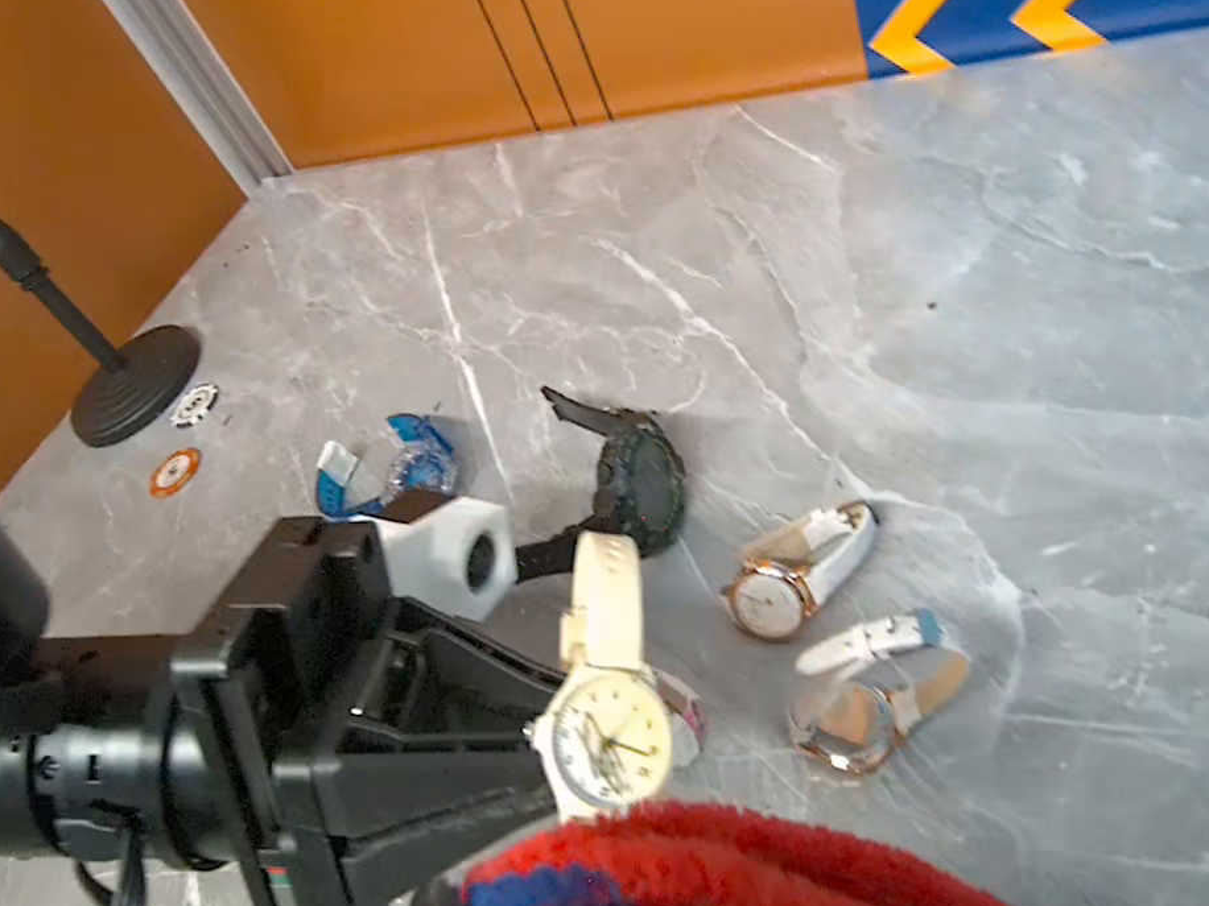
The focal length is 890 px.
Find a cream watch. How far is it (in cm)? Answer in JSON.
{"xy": [793, 567], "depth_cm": 34.4}
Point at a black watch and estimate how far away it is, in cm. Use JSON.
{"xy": [635, 468], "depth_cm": 37.4}
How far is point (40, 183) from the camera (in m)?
0.764
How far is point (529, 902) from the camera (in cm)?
8.4
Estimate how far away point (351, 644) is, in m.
0.241
